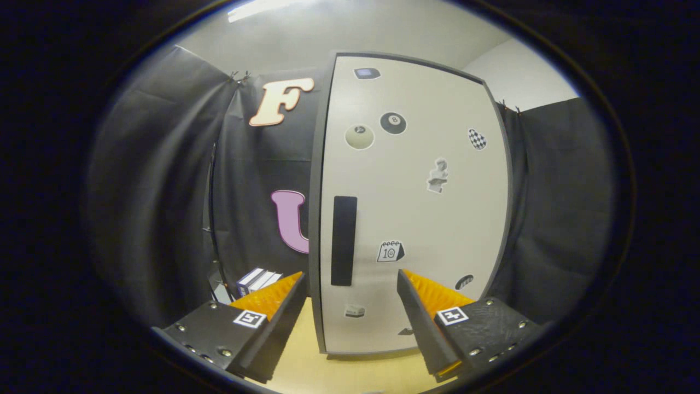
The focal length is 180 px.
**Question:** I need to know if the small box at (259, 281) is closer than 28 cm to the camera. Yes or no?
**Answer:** no

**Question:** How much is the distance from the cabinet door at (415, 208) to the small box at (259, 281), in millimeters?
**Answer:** 560 mm

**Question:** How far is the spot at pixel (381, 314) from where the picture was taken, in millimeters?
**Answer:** 274 mm

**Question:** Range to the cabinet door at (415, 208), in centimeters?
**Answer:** 25.9 cm

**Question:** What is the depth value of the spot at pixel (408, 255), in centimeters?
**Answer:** 26.5 cm

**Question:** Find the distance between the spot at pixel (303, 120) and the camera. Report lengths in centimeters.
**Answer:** 67.5 cm

